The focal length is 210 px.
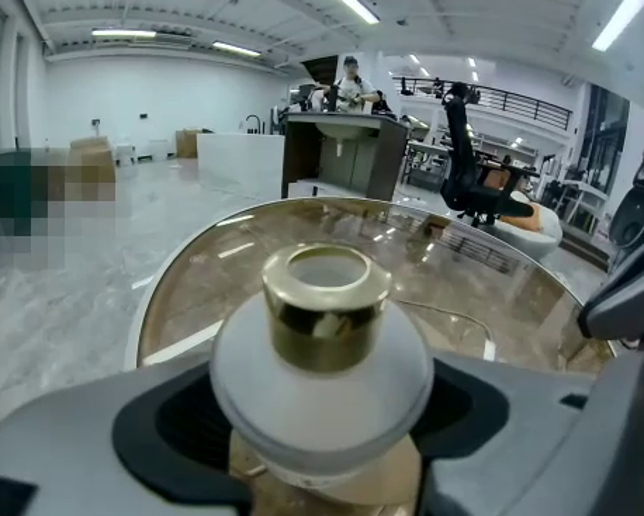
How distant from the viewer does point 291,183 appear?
1735 mm

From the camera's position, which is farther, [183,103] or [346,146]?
[183,103]

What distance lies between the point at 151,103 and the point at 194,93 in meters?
1.099

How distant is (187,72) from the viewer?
3.481m

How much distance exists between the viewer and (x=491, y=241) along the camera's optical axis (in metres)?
0.406

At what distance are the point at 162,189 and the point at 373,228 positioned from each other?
2.486 metres

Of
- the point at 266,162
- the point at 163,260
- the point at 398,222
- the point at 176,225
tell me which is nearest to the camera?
the point at 398,222

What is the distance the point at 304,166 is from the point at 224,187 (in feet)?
3.293

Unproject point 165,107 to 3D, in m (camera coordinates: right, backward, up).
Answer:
(-3.673, -3.583, 3.487)

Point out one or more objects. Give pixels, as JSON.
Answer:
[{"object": "small white round container", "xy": [319, 376]}]

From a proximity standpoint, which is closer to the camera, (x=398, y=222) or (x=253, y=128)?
(x=398, y=222)

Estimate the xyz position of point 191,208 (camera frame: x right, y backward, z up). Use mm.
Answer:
(-1055, -1532, 392)

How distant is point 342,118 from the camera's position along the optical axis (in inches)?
46.04

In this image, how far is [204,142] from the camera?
265.8 cm

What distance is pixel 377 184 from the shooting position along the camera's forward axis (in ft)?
4.288

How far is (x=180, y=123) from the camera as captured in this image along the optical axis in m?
4.028

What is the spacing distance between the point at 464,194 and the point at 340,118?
0.945 metres

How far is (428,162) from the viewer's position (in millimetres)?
3985
